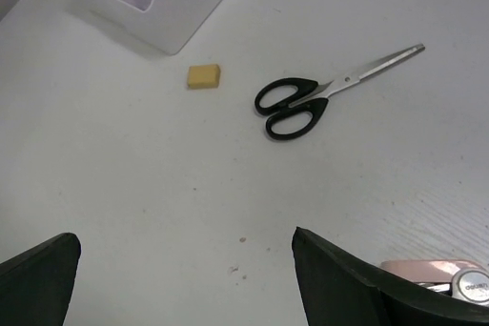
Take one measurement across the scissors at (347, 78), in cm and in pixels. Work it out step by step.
Actual span ≈ 14.6 cm
Opposite edges: (267, 119), (414, 45)
Apparent span = √((414 − 267)² + (119 − 45)²) = 165 px
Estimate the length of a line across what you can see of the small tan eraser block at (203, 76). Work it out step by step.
Actual span ≈ 3.4 cm
Opposite edges: (188, 76), (219, 76)
Apparent span = 219 − 188 = 31 px
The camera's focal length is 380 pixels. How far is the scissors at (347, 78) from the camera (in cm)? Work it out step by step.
Depth = focal length × actual span ÷ apparent span = 380 × 14.6 ÷ 165 = 33.6 cm
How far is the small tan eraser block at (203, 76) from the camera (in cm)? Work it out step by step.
Depth = focal length × actual span ÷ apparent span = 380 × 3.4 ÷ 31 = 41.7 cm
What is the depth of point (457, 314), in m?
0.065
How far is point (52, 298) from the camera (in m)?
0.123
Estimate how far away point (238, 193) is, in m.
0.351
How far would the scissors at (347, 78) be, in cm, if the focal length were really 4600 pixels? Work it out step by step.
Depth = focal length × actual span ÷ apparent span = 4600 × 14.6 ÷ 165 = 407.0 cm
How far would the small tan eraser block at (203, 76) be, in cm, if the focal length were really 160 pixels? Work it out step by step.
Depth = focal length × actual span ÷ apparent span = 160 × 3.4 ÷ 31 = 17.5 cm
